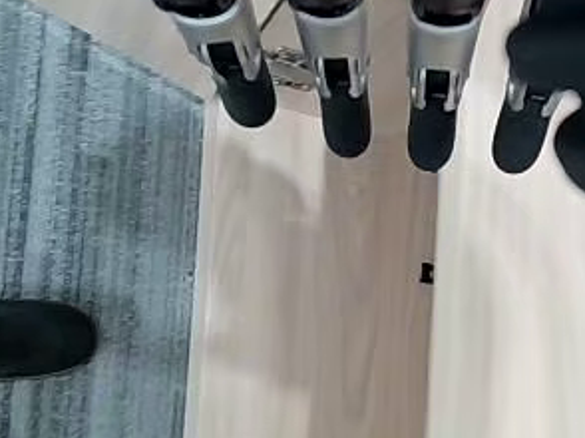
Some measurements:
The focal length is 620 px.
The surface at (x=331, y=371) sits 62 centimeters from the camera.
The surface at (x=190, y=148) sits 68 centimeters from the camera.
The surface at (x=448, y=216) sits 24 centimeters from the camera.
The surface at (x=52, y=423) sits 59 centimeters from the camera.
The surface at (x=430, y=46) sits 15 centimeters from the camera.
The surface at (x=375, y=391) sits 63 centimeters from the camera.
